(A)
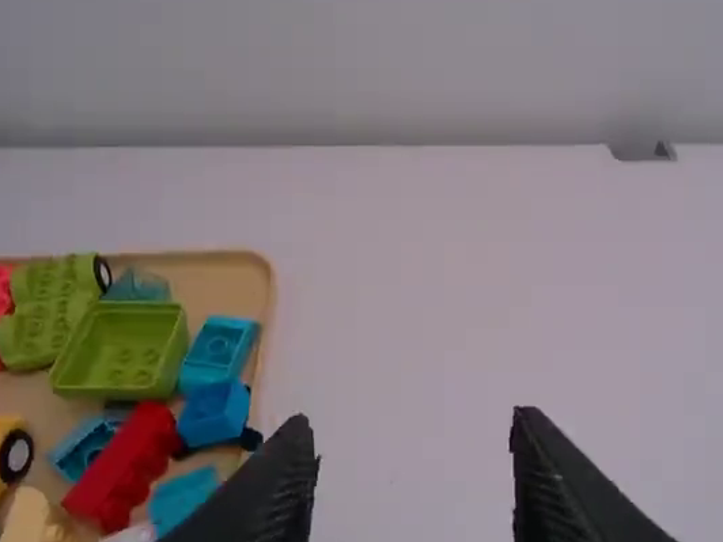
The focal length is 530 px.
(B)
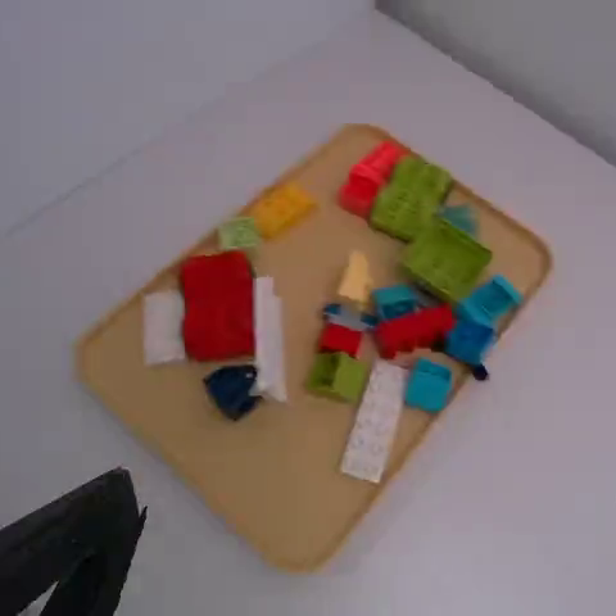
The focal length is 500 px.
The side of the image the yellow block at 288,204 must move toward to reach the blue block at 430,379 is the right.
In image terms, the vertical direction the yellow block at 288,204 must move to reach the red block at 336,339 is down.
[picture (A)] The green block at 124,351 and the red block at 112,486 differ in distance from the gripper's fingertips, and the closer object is the red block.
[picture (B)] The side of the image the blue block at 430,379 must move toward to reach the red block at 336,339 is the left.
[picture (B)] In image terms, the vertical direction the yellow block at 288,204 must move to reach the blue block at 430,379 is down.
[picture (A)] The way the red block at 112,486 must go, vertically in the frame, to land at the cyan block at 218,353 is up.
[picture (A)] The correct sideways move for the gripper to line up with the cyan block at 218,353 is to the left.
